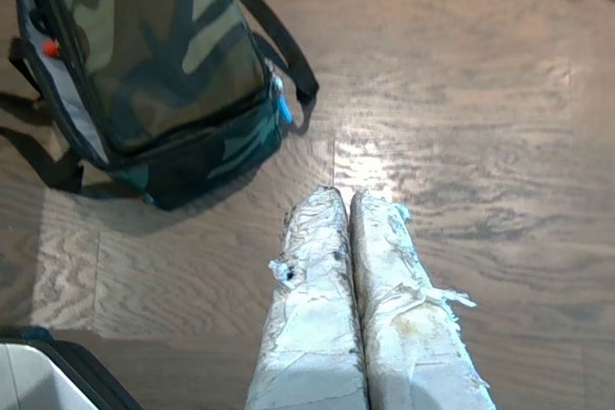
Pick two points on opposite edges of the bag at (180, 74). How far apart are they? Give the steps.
Real size ≈ 35.9 cm
Endpoints: (11, 45), (314, 97)
Size in the image = √((314 - 11)² + (97 - 45)²) = 307 px
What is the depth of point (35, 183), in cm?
69.5
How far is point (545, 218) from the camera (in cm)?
68.5
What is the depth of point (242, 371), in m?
0.658
